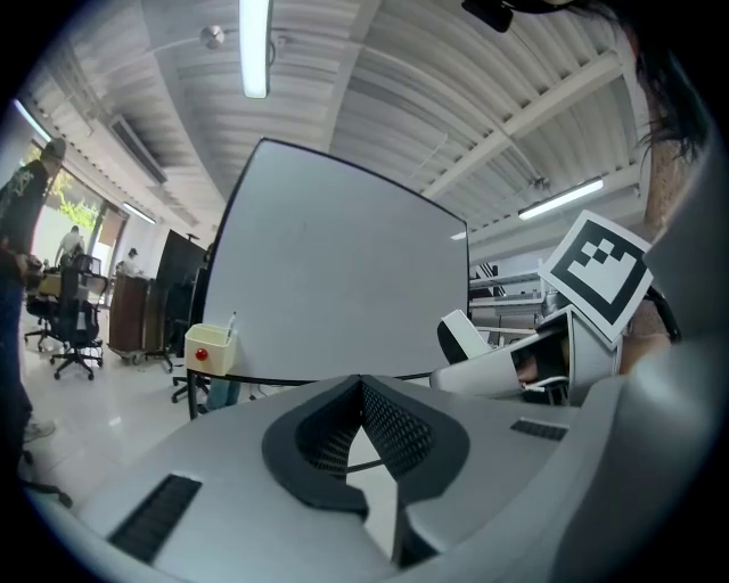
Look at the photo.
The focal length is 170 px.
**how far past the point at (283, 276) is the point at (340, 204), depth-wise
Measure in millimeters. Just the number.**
103

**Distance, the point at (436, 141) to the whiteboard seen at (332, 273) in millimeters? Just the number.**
2206

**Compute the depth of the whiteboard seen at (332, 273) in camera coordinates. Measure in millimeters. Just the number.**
585

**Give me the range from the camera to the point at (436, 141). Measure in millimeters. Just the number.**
1575

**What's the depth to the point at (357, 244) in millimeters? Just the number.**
634

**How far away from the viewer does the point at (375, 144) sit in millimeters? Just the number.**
1726

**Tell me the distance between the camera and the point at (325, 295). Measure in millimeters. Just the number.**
568

